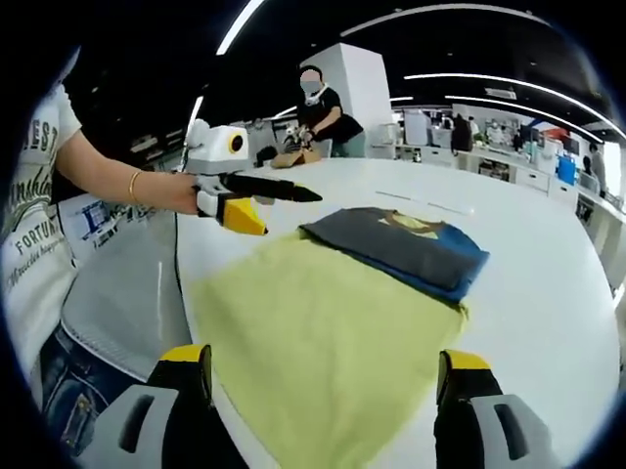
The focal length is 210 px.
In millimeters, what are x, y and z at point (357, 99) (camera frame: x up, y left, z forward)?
(2093, -488, 2208)

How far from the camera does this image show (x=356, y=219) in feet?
1.413

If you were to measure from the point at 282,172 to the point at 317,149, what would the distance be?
408 millimetres

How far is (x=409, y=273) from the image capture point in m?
0.267

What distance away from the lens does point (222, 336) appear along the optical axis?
222mm

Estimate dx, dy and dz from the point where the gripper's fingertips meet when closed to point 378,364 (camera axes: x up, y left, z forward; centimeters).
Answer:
(-5.0, -4.2, 4.2)

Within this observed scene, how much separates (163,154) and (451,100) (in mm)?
8065

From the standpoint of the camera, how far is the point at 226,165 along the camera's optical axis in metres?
0.226

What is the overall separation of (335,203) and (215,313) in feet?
1.355

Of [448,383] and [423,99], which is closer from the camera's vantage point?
[448,383]

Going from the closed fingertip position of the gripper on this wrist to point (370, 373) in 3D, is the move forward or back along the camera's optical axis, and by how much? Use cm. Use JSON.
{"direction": "forward", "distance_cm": 3.6}

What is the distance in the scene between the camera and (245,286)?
0.300 meters

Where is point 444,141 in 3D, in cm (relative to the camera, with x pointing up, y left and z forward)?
(124.8, -136.5, 175.6)

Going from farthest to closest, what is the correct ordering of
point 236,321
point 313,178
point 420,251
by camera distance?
point 313,178
point 420,251
point 236,321

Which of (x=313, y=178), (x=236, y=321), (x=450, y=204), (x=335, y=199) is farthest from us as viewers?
(x=313, y=178)

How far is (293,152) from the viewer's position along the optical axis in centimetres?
140.9

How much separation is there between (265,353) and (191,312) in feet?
0.515

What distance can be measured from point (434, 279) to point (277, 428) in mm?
249

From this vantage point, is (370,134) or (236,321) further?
(370,134)

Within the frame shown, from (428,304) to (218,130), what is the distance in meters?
0.334

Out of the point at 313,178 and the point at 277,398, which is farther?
the point at 313,178

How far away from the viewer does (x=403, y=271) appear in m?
0.273

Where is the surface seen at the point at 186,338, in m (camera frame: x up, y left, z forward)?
(-0.117, 0.186, 0.224)

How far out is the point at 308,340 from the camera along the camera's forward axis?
207 millimetres

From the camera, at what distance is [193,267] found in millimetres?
380

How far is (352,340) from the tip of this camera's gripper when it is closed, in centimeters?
8.2

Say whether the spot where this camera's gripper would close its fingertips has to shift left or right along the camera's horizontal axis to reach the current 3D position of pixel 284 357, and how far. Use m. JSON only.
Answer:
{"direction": "left", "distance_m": 0.050}
